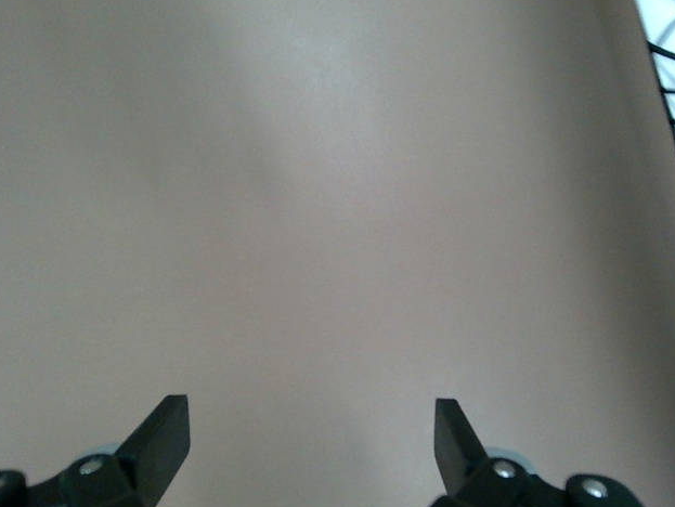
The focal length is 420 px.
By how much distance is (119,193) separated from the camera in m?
0.389

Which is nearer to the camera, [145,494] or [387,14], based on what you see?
[145,494]

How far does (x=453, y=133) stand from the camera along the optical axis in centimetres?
39.9

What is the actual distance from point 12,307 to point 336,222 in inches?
12.14

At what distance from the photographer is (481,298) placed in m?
0.399

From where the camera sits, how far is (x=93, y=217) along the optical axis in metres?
0.388

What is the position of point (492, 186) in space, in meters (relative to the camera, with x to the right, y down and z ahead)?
(0.149, -0.064, 0.400)

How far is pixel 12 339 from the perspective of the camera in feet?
1.265

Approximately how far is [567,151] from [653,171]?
0.084m

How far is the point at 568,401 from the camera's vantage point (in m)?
0.401

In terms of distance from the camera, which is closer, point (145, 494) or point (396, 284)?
point (145, 494)

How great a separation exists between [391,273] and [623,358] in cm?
24.3

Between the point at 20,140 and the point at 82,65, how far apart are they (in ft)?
0.295

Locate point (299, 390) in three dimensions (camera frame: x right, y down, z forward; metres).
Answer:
(-0.036, 0.129, 0.393)

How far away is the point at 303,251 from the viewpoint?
15.50 inches

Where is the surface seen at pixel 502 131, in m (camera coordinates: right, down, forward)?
(0.159, -0.117, 0.400)

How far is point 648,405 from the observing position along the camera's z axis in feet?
1.320

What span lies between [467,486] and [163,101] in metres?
0.402

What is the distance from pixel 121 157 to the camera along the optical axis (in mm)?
389

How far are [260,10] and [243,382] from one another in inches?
13.82

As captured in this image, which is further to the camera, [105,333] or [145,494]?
[105,333]
